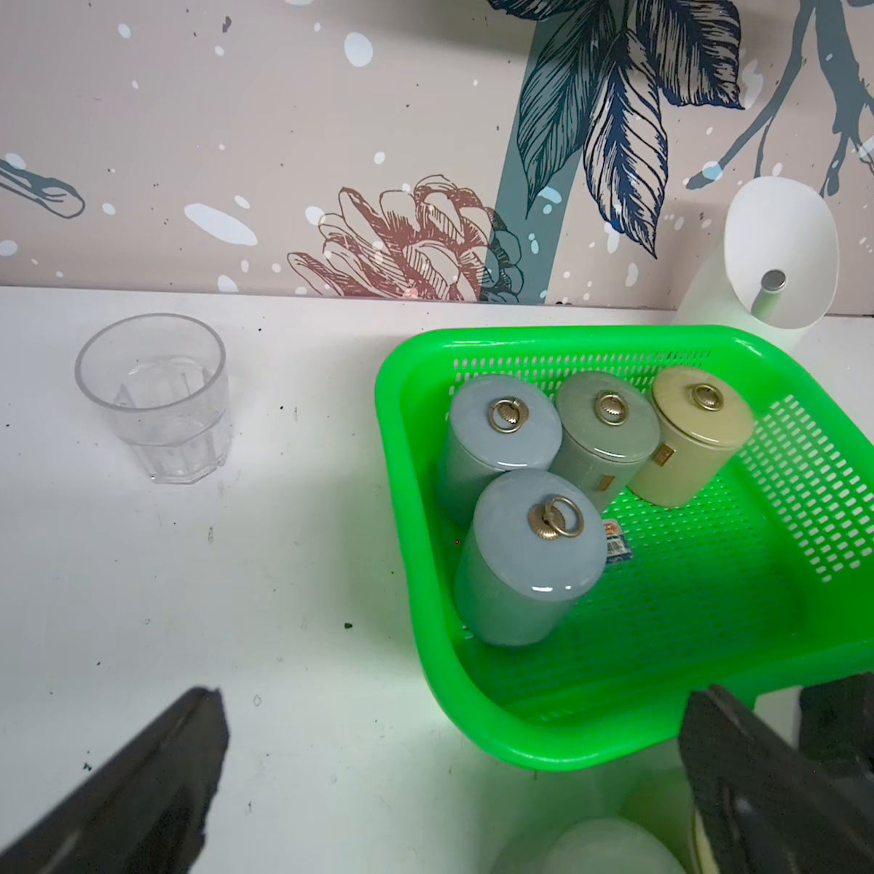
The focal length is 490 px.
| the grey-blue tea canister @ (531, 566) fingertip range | 6.4 inches |
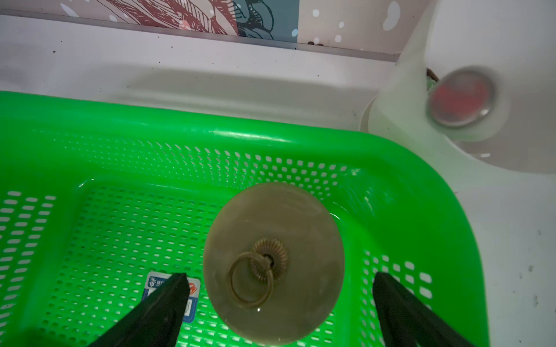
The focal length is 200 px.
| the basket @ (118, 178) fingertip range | 8.7 inches |
